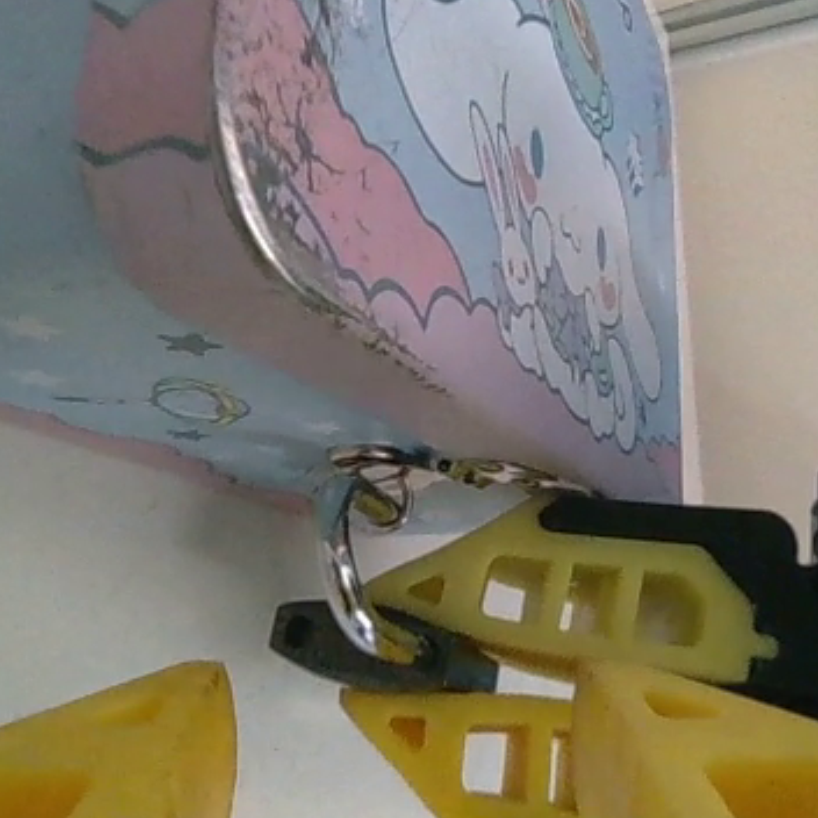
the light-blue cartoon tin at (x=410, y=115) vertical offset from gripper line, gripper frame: up: 5 cm
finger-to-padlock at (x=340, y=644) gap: 5 cm
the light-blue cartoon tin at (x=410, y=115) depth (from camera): 10 cm
